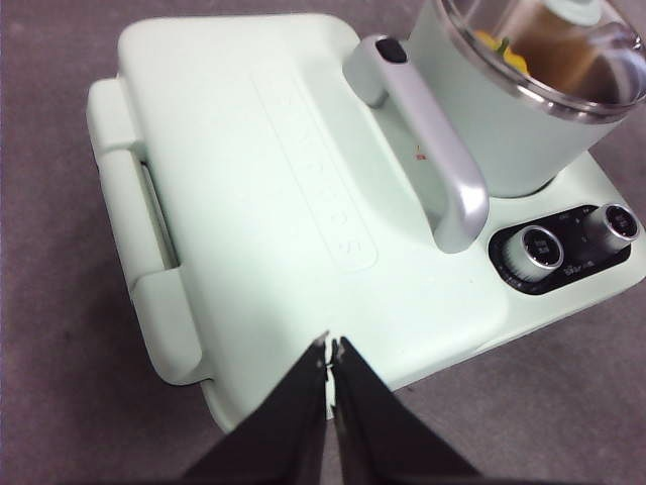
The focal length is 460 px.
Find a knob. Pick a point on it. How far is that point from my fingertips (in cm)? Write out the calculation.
Where the fingertips would meet: pixel (334, 353), depth ≈ 12.3 cm
Knob: pixel (532, 253), depth ≈ 29.7 cm
Ahead = object depth - fingertip depth = 29.7 - 12.3 = 17.4 cm
Right of the fingertips ≈ 12.9 cm
Down from the fingertips ≈ -2.3 cm
Straight-line distance = √(ahead² + right² + down²) = √(17.4² + 12.9² + (-2.3)²) = 21.8 cm
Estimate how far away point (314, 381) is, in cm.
9.6
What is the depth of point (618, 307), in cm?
39.7
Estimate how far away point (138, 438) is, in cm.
25.5
